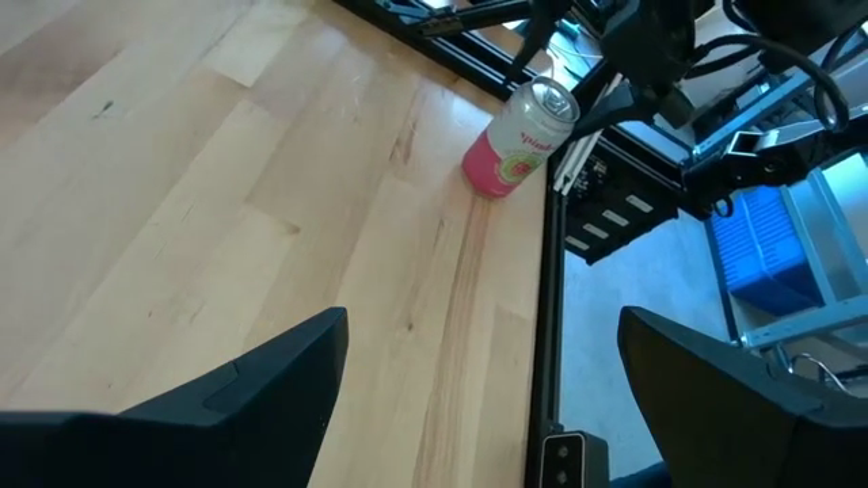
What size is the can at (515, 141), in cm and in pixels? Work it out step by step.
Real size ≈ 12.8 cm
Endpoints: (473, 185), (565, 89)
Apparent size = √((565 - 473)² + (185 - 89)²) = 133 px
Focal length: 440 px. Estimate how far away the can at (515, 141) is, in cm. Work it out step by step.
Depth = focal length × real size / apparent size = 440 × 12.8 / 133 = 42.3 cm
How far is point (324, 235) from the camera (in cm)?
36.5
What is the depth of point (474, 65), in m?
0.554
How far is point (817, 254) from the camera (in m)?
1.987
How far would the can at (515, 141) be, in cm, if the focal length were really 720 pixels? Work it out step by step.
Depth = focal length × real size / apparent size = 720 × 12.8 / 133 = 69.3 cm
